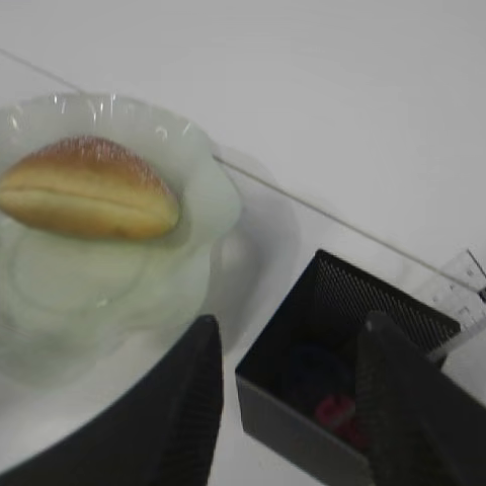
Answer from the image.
Q: How far do the arm's fingertips sit from the pen holder near (301, 426)? A rough figure will do.
A: 0.10 m
